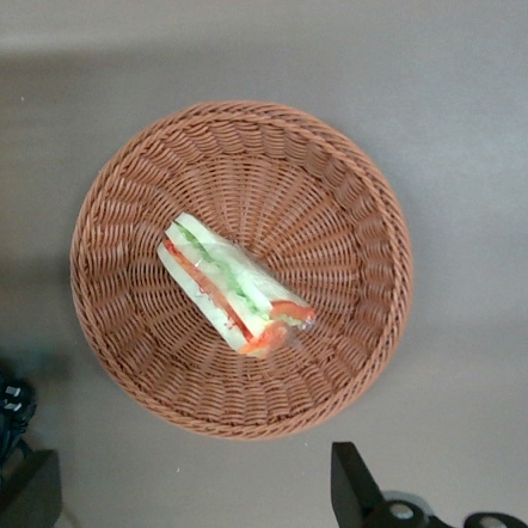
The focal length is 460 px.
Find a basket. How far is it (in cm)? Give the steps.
Pixel: (264, 172)
Endpoints: (72, 270), (411, 270)
Apparent size = 411 - 72 = 339 px
Physical size ~ 29.0 cm
Distance = focal length * physical size / apparent size = 460 * 29.0 / 339 = 39.4 cm
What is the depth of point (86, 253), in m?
0.402
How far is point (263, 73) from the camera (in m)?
0.412
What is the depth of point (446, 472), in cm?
48.5
